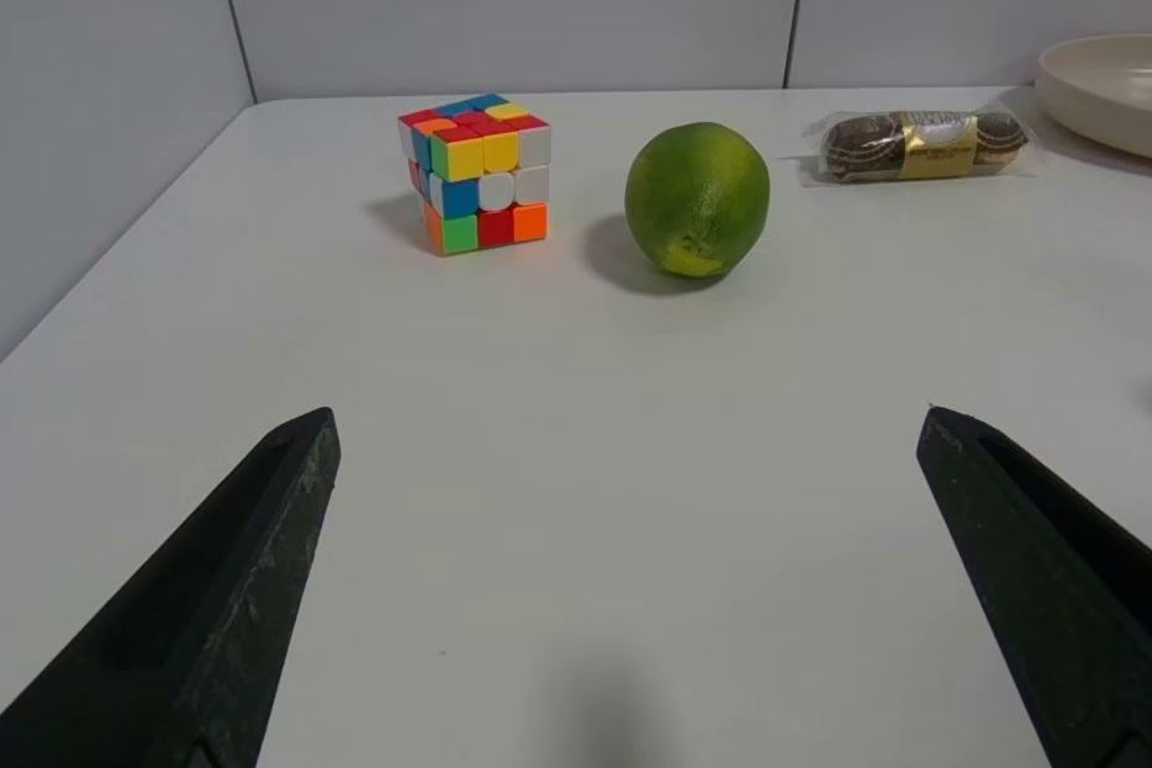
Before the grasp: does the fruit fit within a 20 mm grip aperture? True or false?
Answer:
false
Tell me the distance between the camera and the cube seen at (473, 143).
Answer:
approx. 368 mm
